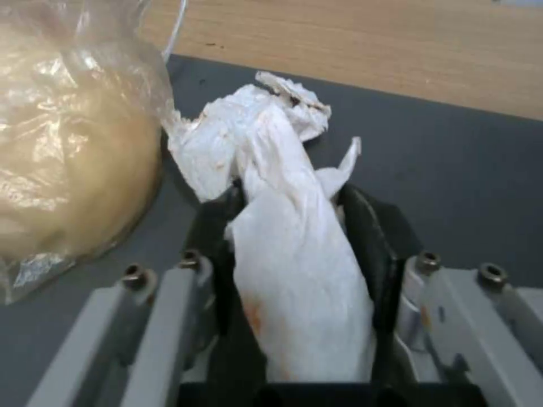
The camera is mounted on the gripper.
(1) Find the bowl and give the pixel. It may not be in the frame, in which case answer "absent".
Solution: absent
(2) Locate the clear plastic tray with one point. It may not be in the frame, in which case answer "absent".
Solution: absent
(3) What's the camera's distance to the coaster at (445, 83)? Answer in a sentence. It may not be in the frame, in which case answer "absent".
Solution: absent
